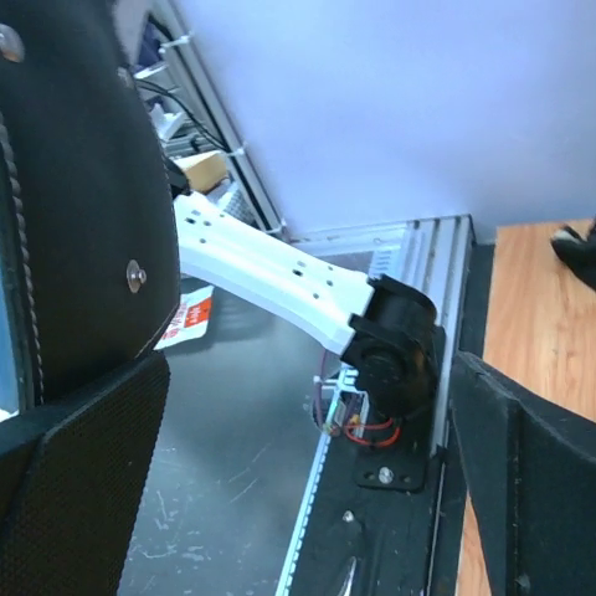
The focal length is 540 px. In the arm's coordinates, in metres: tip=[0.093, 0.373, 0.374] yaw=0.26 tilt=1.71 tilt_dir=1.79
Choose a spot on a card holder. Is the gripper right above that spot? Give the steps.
Card holder: at (63, 211)
Going straight down, the gripper lands: below the picture
Offset right in the picture ≈ -0.032 m
Offset up in the picture ≈ -0.006 m (measured parallel to the ground, though from here the point appears above the landing spot)
Picture right, in the arm's axes = (cos(yaw), sin(yaw)) = (cos(0.26), sin(0.26)) = (0.966, 0.257)
Picture up, in the arm's axes = (-sin(yaw), cos(yaw)) = (-0.257, 0.966)
Move = offset right * picture right + offset up * picture up = -0.032 * (0.966, 0.257) + (-0.006) * (-0.257, 0.966) = (-0.029, -0.014) m
New position = tip + move = (0.093, 0.373) + (-0.029, -0.014) = (0.064, 0.359) m
Length of the move = sqrt((-0.029)^2 + (-0.014)^2) = 0.032 m
Lined up (within 0.02 m)? 0.032 >= 0.02, so no
